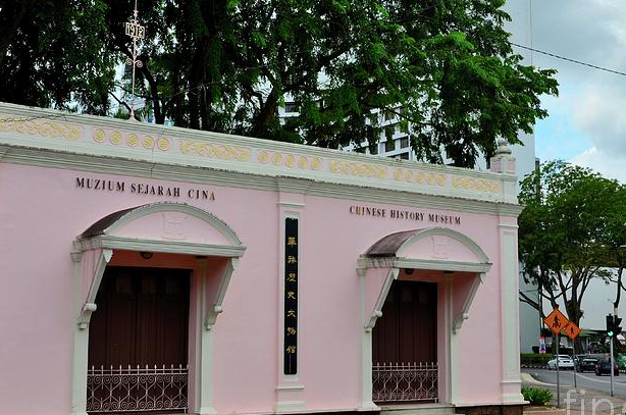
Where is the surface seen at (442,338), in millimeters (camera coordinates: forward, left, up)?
(19099, -2618, -2628)

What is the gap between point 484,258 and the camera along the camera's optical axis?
734 inches

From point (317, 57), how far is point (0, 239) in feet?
41.0

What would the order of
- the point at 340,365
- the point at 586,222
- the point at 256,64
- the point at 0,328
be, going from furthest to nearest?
1. the point at 586,222
2. the point at 256,64
3. the point at 340,365
4. the point at 0,328

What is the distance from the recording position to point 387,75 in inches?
910

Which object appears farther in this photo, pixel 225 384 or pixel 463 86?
pixel 463 86

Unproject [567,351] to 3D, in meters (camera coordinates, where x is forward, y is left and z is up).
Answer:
(73.80, -19.74, -11.15)

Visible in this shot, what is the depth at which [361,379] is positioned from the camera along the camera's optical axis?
17509mm

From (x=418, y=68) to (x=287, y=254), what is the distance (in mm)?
8693

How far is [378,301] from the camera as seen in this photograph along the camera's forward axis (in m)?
17.6

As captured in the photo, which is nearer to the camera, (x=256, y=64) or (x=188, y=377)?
(x=188, y=377)

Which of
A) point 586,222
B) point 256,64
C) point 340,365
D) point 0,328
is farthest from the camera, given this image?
point 586,222

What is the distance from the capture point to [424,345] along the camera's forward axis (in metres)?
19.2

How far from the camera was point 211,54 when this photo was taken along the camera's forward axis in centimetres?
2200

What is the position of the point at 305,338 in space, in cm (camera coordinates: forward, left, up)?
(1688, 14, -233)

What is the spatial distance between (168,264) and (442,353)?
6265 mm

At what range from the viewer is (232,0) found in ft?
64.5

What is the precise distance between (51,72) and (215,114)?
5.01 meters

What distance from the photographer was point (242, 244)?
15.8 m

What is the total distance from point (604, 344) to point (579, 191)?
93.3ft

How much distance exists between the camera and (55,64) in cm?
2264

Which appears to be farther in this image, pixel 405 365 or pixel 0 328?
pixel 405 365

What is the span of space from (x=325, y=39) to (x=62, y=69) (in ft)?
21.6
